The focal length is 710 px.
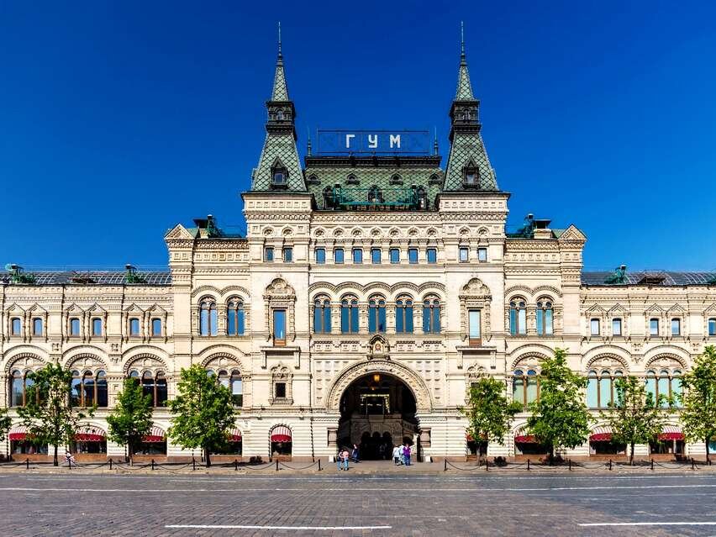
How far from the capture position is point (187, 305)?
230ft

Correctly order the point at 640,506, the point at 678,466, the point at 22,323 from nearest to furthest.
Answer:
the point at 640,506, the point at 678,466, the point at 22,323

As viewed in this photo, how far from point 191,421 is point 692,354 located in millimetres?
48553

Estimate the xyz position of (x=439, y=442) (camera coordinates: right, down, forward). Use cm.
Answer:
(788, 1672, 6761)

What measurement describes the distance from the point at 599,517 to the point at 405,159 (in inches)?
1964

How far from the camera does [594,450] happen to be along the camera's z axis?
68401mm

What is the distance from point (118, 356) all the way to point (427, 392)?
30.5 m

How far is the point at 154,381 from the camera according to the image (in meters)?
70.4

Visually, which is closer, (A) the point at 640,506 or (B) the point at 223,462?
(A) the point at 640,506

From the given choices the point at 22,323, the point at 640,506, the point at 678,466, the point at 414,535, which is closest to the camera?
the point at 414,535

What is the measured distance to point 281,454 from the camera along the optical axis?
68313 millimetres

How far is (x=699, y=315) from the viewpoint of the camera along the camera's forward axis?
229ft

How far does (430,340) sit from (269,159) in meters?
24.7

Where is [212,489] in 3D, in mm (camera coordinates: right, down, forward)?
(-9650, 14643, 47060)

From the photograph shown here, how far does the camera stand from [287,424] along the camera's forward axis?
223ft

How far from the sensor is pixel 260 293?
69377mm

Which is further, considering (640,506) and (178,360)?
(178,360)

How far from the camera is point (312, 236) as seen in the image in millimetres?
70041

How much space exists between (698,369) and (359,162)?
39.5 meters

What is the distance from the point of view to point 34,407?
2573 inches

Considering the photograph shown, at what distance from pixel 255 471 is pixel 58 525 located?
1150 inches

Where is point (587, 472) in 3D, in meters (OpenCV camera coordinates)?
(18.75, 16.66, 57.03)
